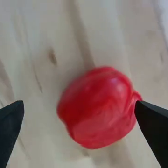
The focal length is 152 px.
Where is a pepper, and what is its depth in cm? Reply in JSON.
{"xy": [99, 107], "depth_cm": 15.7}
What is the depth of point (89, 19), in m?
0.185
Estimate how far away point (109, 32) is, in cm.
19.0
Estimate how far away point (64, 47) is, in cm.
19.0
